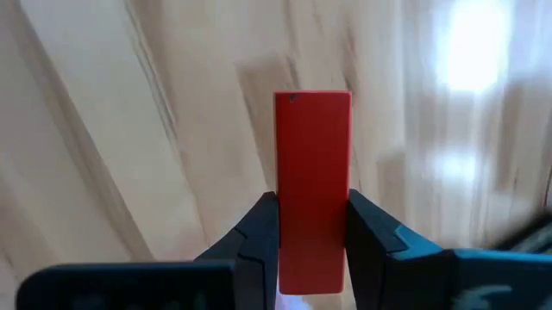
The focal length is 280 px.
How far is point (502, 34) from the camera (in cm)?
25.7
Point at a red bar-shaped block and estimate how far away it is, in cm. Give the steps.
Pixel: (313, 112)
Endpoints: (312, 91), (312, 293)
Size in the image = 293 - 91 = 202 px
True size: about 7.0 cm
Distance = focal length * true size / size in the image = 280 * 7.0 / 202 = 9.7 cm
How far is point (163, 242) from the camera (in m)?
0.186
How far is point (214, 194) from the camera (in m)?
0.190
